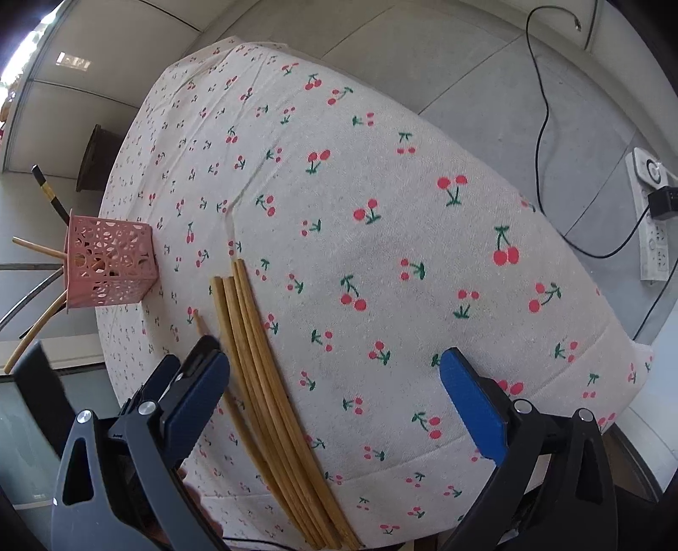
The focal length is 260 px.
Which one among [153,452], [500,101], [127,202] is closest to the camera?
[153,452]

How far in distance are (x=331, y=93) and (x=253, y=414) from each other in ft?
0.71

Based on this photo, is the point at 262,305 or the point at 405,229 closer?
the point at 405,229

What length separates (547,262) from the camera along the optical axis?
0.09m

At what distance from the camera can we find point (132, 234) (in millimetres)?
208

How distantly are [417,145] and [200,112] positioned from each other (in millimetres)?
221

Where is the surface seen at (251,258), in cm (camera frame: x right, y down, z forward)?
(-5.2, -1.4, 15.9)

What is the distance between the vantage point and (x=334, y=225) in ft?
0.44

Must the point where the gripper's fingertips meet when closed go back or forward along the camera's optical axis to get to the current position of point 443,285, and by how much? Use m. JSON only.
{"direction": "back", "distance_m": 0.020}

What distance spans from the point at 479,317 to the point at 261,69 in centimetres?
24.1

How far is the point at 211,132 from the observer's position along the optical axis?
0.606ft

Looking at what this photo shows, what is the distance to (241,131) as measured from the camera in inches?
6.57

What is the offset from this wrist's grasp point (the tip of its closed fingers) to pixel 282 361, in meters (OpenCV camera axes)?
(-0.033, 0.012, 0.021)

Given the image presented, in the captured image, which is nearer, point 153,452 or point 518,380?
point 153,452

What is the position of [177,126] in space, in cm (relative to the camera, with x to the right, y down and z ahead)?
(-17.4, -17.1, 21.4)

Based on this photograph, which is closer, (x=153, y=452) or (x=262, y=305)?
(x=153, y=452)

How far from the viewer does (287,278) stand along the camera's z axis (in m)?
0.15

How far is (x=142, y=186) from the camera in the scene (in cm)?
23.9

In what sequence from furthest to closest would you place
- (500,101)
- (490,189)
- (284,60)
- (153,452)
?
1. (500,101)
2. (284,60)
3. (490,189)
4. (153,452)

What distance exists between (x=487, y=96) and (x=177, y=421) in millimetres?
522

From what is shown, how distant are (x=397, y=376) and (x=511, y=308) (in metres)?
0.06

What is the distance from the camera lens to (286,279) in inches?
5.78

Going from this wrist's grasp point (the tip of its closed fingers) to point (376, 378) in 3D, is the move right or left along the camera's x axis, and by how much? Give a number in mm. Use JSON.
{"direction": "right", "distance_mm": 20}

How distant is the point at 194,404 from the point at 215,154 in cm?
18.5

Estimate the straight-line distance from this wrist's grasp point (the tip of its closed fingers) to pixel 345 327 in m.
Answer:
0.01

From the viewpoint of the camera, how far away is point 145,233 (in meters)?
0.22

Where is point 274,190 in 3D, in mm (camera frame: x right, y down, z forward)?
(-37, -55, 151)
